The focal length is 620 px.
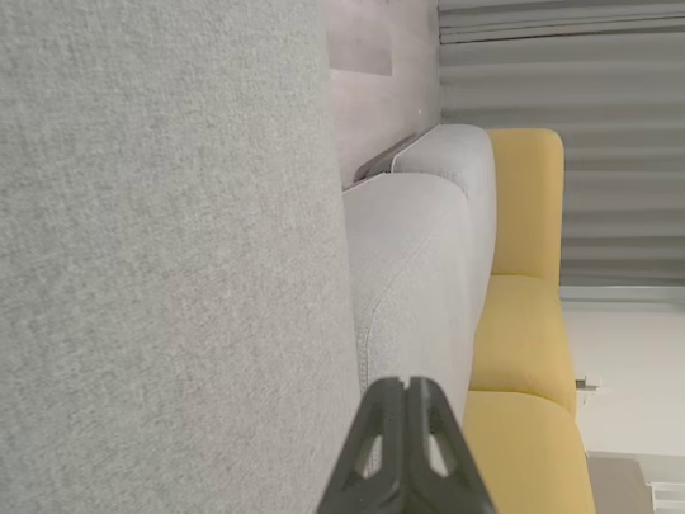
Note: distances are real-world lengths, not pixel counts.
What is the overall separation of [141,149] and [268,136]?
111mm

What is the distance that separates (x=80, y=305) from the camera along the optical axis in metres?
0.16

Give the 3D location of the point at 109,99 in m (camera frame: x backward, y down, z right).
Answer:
(-0.184, -0.042, -0.063)

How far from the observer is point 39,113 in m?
0.16

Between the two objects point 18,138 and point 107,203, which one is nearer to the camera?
point 18,138

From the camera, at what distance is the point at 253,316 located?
26.7 centimetres

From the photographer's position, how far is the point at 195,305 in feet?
0.72

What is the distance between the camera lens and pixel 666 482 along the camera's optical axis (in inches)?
70.60

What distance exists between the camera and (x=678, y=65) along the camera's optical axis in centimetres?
316.7

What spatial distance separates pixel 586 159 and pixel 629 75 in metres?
0.46

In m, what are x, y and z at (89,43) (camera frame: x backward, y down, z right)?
(-0.178, -0.055, -0.066)

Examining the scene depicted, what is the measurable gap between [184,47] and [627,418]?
2112 mm

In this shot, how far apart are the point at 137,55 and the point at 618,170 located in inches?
140.19

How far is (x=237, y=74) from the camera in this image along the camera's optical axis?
0.27 metres

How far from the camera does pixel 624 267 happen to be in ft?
11.24

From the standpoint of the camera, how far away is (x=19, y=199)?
5.85 inches

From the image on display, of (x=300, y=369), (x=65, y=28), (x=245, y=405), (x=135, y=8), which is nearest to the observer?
(x=65, y=28)

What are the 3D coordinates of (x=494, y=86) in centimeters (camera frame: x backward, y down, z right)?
(-343.9, -90.9, 82.5)

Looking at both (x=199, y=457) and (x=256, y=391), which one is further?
(x=256, y=391)

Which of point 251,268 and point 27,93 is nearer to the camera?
point 27,93

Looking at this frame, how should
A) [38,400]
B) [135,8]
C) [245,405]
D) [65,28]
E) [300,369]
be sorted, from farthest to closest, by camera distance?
[300,369]
[245,405]
[135,8]
[65,28]
[38,400]

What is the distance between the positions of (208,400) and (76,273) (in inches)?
3.06

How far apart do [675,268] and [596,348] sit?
1.18 meters
